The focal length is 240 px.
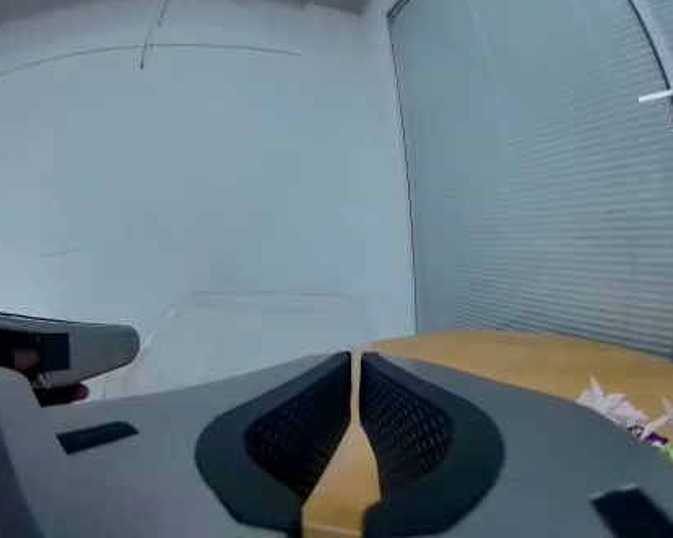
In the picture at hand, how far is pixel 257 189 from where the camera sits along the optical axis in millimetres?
1136

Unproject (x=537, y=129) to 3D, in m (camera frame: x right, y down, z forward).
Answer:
(0.610, -0.413, 0.523)

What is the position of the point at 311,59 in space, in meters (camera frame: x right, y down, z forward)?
(-0.183, -1.200, 1.121)

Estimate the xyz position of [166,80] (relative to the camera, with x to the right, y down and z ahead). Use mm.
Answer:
(-886, -887, 895)

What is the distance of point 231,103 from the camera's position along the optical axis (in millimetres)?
1029

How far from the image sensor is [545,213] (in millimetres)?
572

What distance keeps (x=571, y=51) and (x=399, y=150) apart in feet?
2.82

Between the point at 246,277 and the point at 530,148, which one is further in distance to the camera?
the point at 246,277

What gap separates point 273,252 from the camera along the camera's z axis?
47.19 inches

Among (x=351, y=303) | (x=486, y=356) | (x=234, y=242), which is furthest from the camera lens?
(x=351, y=303)

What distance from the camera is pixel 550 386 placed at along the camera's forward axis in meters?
0.37

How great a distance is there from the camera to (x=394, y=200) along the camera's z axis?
3.996ft

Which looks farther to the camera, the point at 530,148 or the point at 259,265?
the point at 259,265

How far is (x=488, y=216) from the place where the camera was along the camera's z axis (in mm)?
769

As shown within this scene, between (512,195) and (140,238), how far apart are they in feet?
4.98

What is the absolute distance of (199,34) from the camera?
2.933 ft

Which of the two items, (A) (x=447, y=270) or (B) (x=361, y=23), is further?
(B) (x=361, y=23)

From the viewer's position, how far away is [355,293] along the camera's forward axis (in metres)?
1.37

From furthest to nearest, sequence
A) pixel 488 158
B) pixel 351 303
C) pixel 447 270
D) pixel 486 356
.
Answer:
pixel 351 303, pixel 447 270, pixel 488 158, pixel 486 356

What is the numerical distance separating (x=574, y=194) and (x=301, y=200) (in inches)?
44.57

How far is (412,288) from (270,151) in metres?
1.00

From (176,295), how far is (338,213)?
895 mm

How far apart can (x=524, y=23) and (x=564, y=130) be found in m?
0.41
